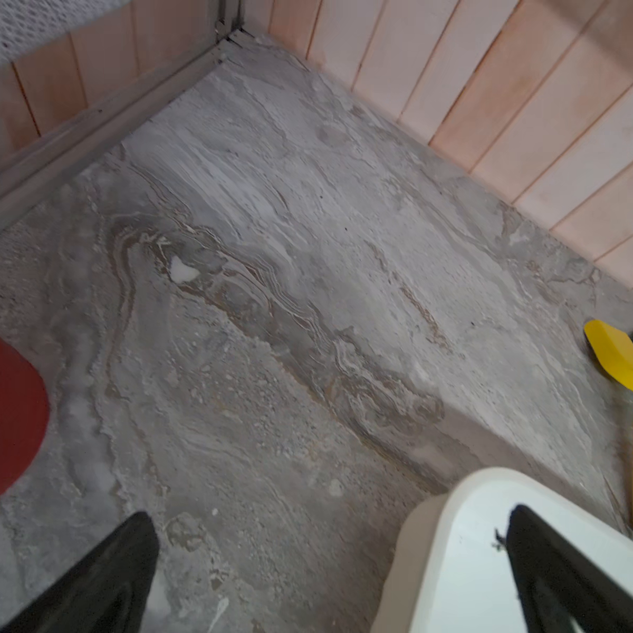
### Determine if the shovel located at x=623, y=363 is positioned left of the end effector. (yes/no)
no

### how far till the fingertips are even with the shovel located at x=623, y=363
Approx. 22.4 cm.

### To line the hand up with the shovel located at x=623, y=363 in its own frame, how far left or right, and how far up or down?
28.0 cm to the right, 9.7 cm down.

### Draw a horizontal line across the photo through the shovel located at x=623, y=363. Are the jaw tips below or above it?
Below.

